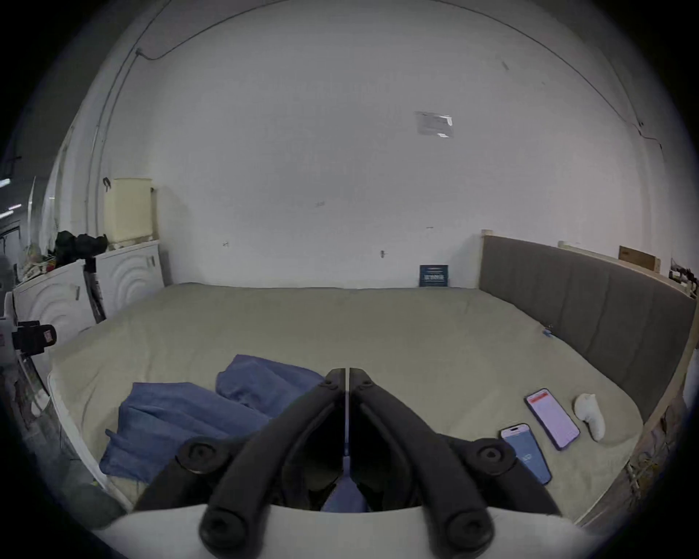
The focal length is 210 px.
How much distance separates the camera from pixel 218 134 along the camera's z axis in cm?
96.1

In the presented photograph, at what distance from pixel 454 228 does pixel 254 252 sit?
120.1 centimetres

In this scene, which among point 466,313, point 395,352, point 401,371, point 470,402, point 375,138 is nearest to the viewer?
point 470,402

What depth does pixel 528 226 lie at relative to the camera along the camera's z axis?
3.376ft

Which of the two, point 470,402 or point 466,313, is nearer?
point 470,402

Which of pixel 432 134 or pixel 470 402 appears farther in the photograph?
pixel 432 134

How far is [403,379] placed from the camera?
432mm

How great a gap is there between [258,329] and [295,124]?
43.98 inches

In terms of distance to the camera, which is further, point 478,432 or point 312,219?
point 312,219

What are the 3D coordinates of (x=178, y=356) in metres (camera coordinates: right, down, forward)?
(-0.507, 0.225, 0.446)

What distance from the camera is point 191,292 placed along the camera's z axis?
1.006 m

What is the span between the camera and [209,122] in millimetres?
929

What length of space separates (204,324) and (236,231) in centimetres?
69.5

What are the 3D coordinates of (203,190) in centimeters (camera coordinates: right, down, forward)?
(-97.5, -59.3, 107.1)

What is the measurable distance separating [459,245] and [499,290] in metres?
0.383

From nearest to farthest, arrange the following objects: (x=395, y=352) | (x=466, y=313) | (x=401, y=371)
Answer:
(x=401, y=371) < (x=395, y=352) < (x=466, y=313)

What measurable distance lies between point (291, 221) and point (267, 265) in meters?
0.302

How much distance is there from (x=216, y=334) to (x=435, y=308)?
0.836 m

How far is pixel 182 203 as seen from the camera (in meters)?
1.098

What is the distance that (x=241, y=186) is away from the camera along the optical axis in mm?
1064

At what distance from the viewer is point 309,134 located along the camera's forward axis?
97.6 cm

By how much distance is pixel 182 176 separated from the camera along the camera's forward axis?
1.041m

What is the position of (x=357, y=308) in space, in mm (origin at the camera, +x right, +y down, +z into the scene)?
(31, 118, 842)
